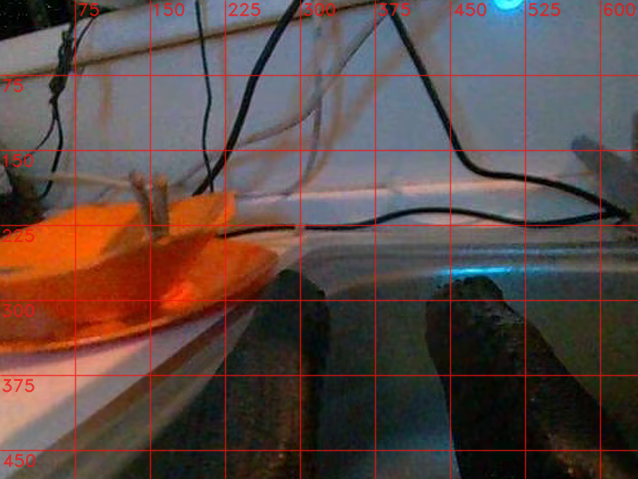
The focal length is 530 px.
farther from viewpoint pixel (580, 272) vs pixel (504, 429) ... pixel (580, 272)
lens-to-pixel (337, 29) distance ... 0.45 m
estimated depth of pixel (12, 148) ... 0.69 m
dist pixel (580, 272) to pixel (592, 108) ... 0.14 m
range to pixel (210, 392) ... 0.07 m
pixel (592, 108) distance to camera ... 0.40 m
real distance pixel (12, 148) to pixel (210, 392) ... 0.74 m
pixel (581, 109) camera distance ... 0.40 m
